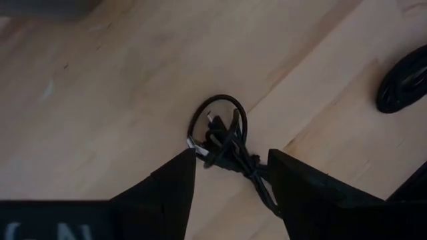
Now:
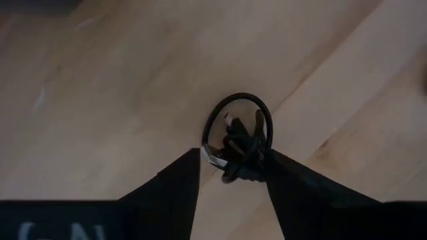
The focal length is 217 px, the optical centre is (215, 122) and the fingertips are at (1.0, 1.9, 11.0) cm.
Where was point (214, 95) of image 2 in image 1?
[199, 95]
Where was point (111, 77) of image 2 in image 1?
[112, 76]
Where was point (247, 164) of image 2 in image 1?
[224, 154]
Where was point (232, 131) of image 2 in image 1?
[213, 127]
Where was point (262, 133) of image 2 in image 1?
[238, 127]
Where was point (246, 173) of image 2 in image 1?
[223, 162]
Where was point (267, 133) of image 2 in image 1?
[242, 129]
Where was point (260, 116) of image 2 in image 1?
[236, 113]
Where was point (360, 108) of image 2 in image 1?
[321, 111]
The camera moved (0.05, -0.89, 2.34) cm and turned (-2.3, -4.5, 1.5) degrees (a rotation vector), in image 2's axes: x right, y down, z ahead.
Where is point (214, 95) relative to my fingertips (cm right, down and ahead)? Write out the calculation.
Same point in image 1: (199, 95)
Lens distortion: small
With the camera's turn undone = (199, 95) rotated by (2.3, 4.5, -1.5) degrees = (215, 86)
Parallax in y = 86 - 95 = -9 px, too small to triangulate
Estimated depth ~ 13.1 cm
Right of the camera = (x - centre x) * depth / focal length = (214 - 215) * 13.1 / 217 = -0.1 cm
Down from the camera = (y - centre y) * depth / focal length = (95 - 122) * 13.1 / 217 = -1.6 cm
Offset = (right, down, depth) - fingertips = (-0.1, -1.6, 13.1) - (1.0, 1.9, 11.0) = (-1.1, -3.5, 2.1) cm
Would the fingertips close on that exact spot? no
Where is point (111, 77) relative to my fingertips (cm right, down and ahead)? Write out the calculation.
Same point in image 1: (112, 76)
Lens distortion: small
With the camera's turn undone = (112, 76) rotated by (2.3, 4.5, -1.5) degrees = (130, 71)
Parallax in x = 130 - 111 = 19 px
Pixels from centre = 130 - 215 = -85 px
Depth = (focal length * move right - pixels from centre * move ahead) / parallax = (217 * 0.05 - (-85) * 2.34) / 19 = (10.85 - (-198.9)) / 19 = 209.75 / 19 = 11.0 cm
Right of the camera = (x - centre x) * depth / focal length = (111 - 215) * 11.0 / 217 = -5.3 cm
Down from the camera = (y - centre y) * depth / focal length = (77 - 122) * 11.0 / 217 = -2.3 cm
Offset = (right, down, depth) - fingertips = (-5.3, -2.3, 11.0) - (1.0, 1.9, 11.0) = (-6.3, -4.2, 0.0) cm
Would the fingertips close on that exact spot? no
